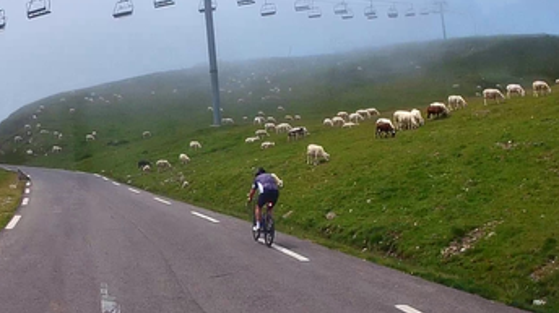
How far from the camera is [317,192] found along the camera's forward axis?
2411 centimetres

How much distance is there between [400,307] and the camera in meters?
9.51

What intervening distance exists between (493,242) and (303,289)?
478cm

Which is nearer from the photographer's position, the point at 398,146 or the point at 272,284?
the point at 272,284

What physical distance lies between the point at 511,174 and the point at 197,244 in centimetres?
828

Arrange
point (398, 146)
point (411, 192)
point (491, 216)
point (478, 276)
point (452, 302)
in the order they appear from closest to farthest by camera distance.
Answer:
point (452, 302), point (478, 276), point (491, 216), point (411, 192), point (398, 146)

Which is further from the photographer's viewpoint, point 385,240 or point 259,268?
point 385,240

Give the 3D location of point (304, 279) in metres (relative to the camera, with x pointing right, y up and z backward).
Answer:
(0.39, -1.96, -11.55)

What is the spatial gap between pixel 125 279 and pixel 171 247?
3848 mm

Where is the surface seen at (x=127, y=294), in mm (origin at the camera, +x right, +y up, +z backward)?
(-2206, -2011, -10289)

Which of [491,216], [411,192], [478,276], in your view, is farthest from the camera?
[411,192]

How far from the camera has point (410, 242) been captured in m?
15.4

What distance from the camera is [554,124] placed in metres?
25.1

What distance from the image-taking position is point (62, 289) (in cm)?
1066

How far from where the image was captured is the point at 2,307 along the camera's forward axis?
9.32 metres

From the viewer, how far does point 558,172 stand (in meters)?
17.9

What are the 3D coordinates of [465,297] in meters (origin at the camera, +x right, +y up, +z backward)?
(2.57, -1.99, -10.48)

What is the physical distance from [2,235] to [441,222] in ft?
35.0

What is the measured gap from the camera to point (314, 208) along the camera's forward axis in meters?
21.8

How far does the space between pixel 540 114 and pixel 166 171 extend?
2503cm

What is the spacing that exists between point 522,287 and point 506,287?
248mm

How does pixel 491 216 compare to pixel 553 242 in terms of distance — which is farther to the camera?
pixel 491 216

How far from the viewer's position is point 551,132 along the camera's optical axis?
23.5 meters
